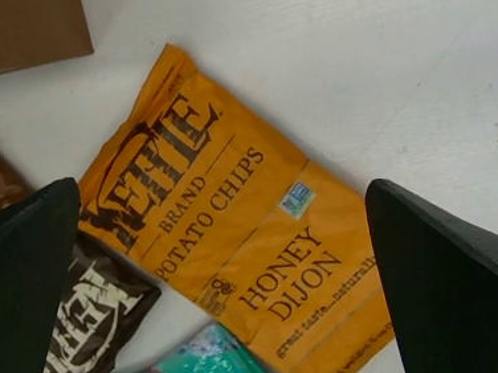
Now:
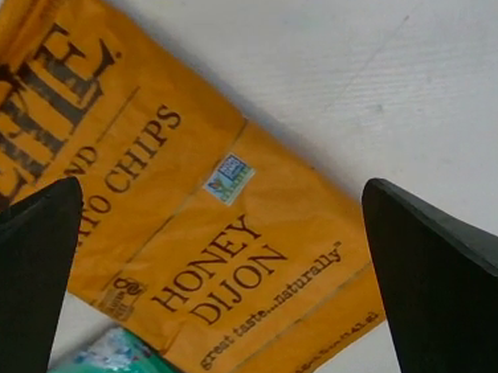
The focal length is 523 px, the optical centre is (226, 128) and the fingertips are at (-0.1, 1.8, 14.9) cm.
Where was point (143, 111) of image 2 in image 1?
[237, 151]
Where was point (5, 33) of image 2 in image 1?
[146, 101]
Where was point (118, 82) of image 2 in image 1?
[221, 132]
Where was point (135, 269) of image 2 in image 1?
[228, 271]
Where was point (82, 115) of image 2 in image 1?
[196, 155]
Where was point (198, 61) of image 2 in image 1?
[273, 118]
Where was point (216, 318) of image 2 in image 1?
[288, 314]
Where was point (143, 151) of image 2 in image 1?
[237, 179]
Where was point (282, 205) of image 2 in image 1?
[336, 219]
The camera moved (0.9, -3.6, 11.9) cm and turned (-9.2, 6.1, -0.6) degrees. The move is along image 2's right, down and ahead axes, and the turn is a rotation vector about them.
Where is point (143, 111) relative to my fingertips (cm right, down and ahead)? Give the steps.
In image 1: (237, 151)
Lens distortion: small
Without the rotation = (237, 151) rotated by (9.2, -6.1, 0.6) degrees = (181, 66)
Parallax in y = 66 − 111 = -45 px
Pixels from centre = 66 − 128 = -62 px
Depth = (focal length × move down − pixels from centre × move ahead) ÷ parallax = (523 × (-3.6) − (-62) × 11.9) ÷ (-45) = (-1882.8 − (-737.8)) ÷ (-45) = -1145 ÷ (-45) = 25.4 cm
Right of the camera = (x − centre x) × depth ÷ focal length = (143 − 226) × 25.4 ÷ 523 = -4.0 cm
Down from the camera = (y − centre y) × depth ÷ focal length = (111 − 128) × 25.4 ÷ 523 = -0.8 cm
Offset = (right, down, depth) − fingertips = (-4.0, -0.8, 25.4) − (-0.1, 1.8, 14.9) = (-3.9, -2.6, 10.5) cm
Would closing now pinch that exact spot? no
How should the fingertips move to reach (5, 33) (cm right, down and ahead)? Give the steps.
In image 1: (146, 101)
Lens distortion: small
Without the rotation = (146, 101) rotated by (9.2, -6.1, 0.6) degrees = (86, 12)
Parallax in x = 86 − 5 = 81 px
Pixels from centre = 86 − 226 = -140 px
Depth = (focal length × move right − pixels from centre × move ahead) ÷ parallax = (523 × 0.9 − (-140) × 11.9) ÷ 81 = (470.7 − (-1666)) ÷ 81 = 2136.7 ÷ 81 = 26.4 cm
Right of the camera = (x − centre x) × depth ÷ focal length = (5 − 226) × 26.4 ÷ 523 = -11.2 cm
Down from the camera = (y − centre y) × depth ÷ focal length = (33 − 128) × 26.4 ÷ 523 = -4.8 cm
Offset = (right, down, depth) − fingertips = (-11.2, -4.8, 26.4) − (-0.1, 1.8, 14.9) = (-11.1, -6.6, 11.5) cm
Would closing now pinch that exact spot? no
